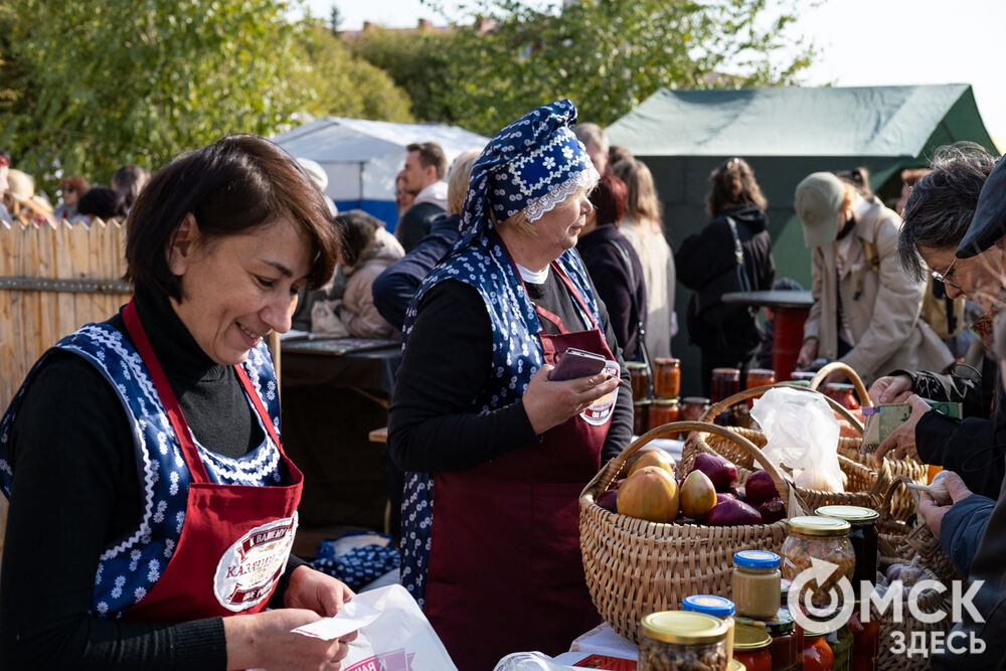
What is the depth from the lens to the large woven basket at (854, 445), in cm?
236.9
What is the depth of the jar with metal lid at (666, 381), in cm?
381.4
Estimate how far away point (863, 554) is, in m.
1.773
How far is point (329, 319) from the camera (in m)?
5.996
